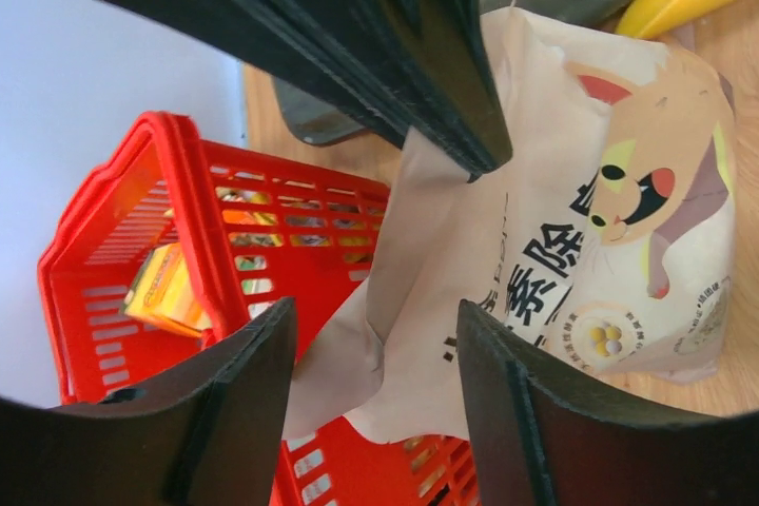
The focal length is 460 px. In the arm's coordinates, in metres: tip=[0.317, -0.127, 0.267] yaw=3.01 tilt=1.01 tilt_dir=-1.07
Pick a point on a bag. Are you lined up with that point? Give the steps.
Bag: pixel (596, 260)
Spot straight below the gripper: (378, 310)
Gap right in the image ≈ 0.025 m
Gap up in the image ≈ 0.005 m
Image right, in the arm's axes = (cos(yaw), sin(yaw)) = (cos(3.01), sin(3.01)) = (-0.991, 0.131)
Image up, in the arm's axes = (-sin(yaw), cos(yaw)) = (-0.131, -0.991)
Move = gap right × image right + gap up × image up = 0.025 × (-0.991, 0.131) + 0.005 × (-0.131, -0.991) = (-0.025, -0.002) m
Target = tip + move = (0.317, -0.127) + (-0.025, -0.002) = (0.292, -0.129) m
Length of the move = √((-0.025)² + (-0.002)²) = 0.025 m
Lined up (within 0.02 m)? 0.025 ≥ 0.02, so no
